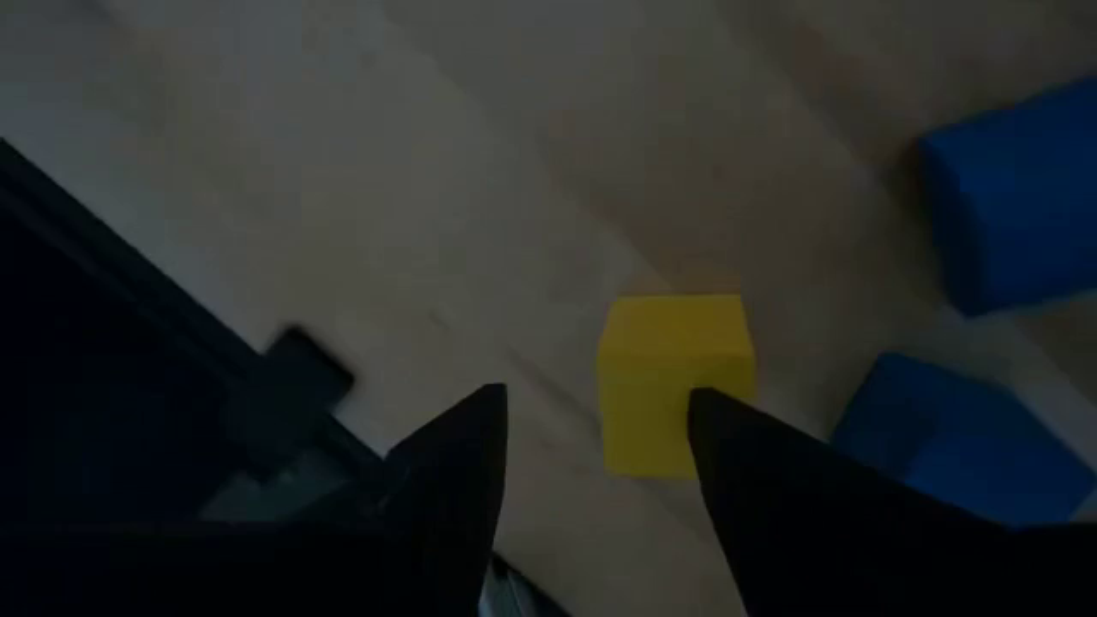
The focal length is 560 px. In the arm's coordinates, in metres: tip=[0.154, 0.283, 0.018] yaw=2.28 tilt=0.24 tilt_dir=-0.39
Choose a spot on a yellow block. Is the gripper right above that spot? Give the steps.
Yellow block: pixel (676, 348)
Spot straight below the gripper: (609, 403)
Gap right in the picture ≈ 0.011 m
Gap up in the picture ≈ 0.013 m
Picture right, in the arm's axes = (cos(yaw), sin(yaw)) = (cos(2.28), sin(2.28)) = (-0.651, 0.759)
Picture up, in the arm's axes = (-sin(yaw), cos(yaw)) = (-0.759, -0.651)
Move = gap right × picture right + gap up × picture up = 0.011 × (-0.651, 0.759) + 0.013 × (-0.759, -0.651) = (-0.017, 0.000) m
Target = tip + move = (0.154, 0.283) + (-0.017, 0.000) = (0.137, 0.283) m
Length of the move = √((-0.017)² + 0.000²) = 0.017 m
Lined up (within 0.02 m)? 0.017 < 0.02, so yes
